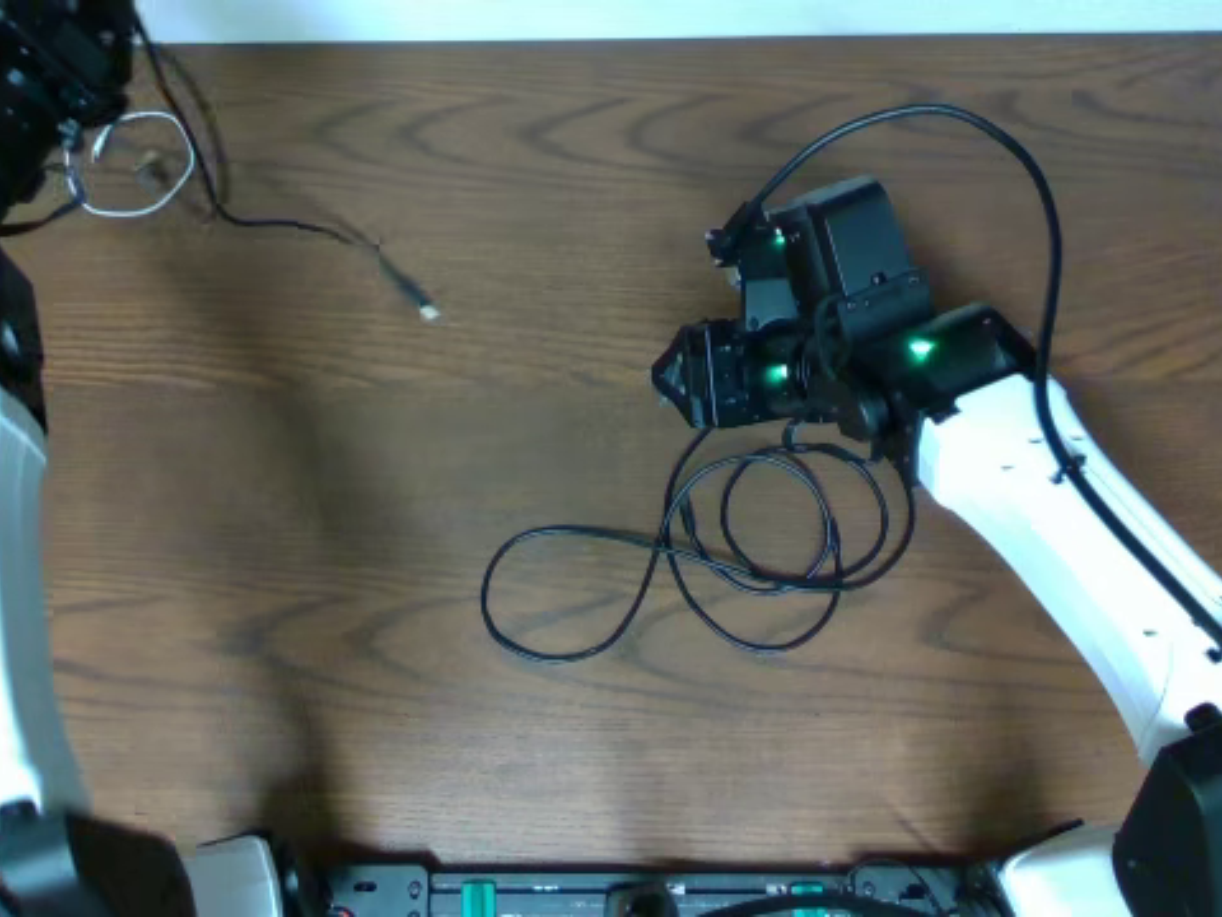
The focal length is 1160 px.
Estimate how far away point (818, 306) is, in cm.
62.8
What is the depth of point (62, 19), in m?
0.519
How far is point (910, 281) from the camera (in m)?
0.603
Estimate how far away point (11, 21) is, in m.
0.503
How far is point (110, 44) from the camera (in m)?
0.568
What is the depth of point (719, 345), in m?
0.703
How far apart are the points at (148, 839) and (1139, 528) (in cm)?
42.2
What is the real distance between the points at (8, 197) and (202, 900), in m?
0.355
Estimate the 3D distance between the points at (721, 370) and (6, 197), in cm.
40.0
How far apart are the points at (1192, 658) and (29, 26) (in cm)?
54.0
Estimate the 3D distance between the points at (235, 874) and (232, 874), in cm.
0.3
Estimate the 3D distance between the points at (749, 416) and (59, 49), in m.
0.426
